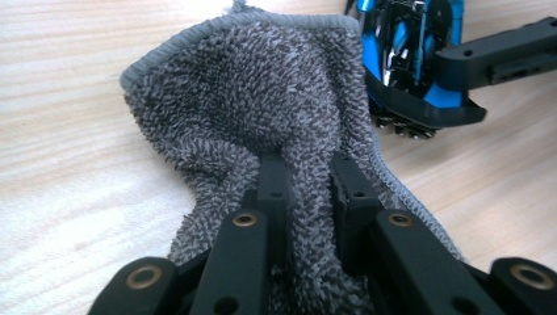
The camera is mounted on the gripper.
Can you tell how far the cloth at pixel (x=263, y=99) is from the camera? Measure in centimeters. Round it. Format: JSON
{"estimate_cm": 9}
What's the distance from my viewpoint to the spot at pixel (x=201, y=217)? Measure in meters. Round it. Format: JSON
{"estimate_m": 0.09}
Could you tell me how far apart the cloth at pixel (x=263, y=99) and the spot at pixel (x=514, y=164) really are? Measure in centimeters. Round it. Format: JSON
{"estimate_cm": 16}
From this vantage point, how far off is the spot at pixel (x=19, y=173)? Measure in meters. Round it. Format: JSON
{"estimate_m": 0.11}
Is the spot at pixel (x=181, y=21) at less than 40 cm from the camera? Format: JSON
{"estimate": true}
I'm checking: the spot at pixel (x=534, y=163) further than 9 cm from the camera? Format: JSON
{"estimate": true}
